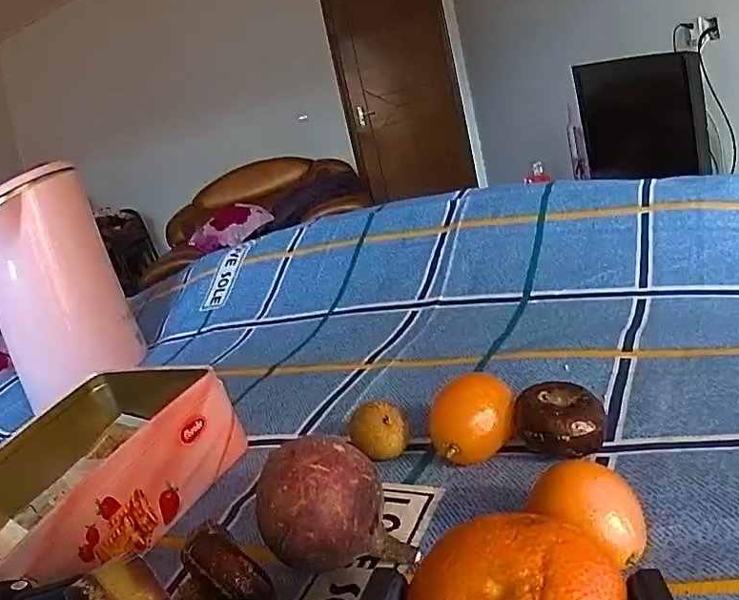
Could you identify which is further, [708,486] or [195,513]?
[195,513]

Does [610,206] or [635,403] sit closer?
[635,403]

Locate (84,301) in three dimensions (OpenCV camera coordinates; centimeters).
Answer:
(-26.5, -1.2, 49.8)

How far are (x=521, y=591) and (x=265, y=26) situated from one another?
4.618 metres

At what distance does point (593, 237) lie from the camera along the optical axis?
0.392 m

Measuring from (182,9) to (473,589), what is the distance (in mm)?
4764

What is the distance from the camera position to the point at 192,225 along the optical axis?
3907 mm

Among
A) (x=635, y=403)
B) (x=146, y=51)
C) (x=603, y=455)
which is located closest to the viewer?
(x=603, y=455)

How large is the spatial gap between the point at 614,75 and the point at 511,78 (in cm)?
170.2

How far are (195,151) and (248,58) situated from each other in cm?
77.9

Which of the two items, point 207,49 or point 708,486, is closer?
point 708,486

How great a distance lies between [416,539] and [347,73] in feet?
14.743

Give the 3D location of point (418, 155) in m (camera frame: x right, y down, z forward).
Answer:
(0.337, -1.134, 4.512)

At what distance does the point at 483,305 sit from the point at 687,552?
0.822ft

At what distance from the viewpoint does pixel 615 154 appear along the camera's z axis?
6.186ft

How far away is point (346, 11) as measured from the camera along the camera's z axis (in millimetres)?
4158

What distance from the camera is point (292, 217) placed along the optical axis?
3636 mm

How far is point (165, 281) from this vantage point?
0.668 metres

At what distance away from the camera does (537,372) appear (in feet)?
0.948

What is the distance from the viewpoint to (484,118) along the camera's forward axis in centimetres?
414.5

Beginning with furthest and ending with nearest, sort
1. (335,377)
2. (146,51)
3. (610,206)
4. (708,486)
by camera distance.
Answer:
(146,51)
(610,206)
(335,377)
(708,486)

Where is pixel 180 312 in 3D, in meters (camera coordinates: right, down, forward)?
(-0.196, 0.005, 0.586)

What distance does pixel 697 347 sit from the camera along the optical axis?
0.869 ft
